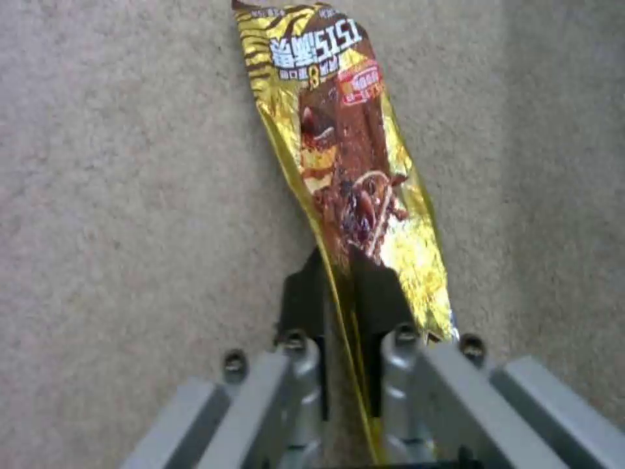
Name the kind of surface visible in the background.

A plain, speckled grey-brown surface

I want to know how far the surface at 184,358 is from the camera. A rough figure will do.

114 mm

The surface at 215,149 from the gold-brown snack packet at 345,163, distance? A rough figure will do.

62 mm

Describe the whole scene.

A long, shiny gold and brown wrapper with white lettering stretches down the middle of the view over a plain, speckled grey-brown surface. A gripper with grey arms and dark fingertips reaches in from the bottom edge, with its fingers at the wrapper. Nothing else is lying around it.

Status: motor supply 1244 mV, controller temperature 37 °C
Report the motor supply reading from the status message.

1244 mV

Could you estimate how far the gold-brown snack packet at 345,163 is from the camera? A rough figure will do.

140 mm

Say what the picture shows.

A robotic gripper with dark fingertips is at a narrow, shiny gold and brown food wrapper above a plain greyish surface.

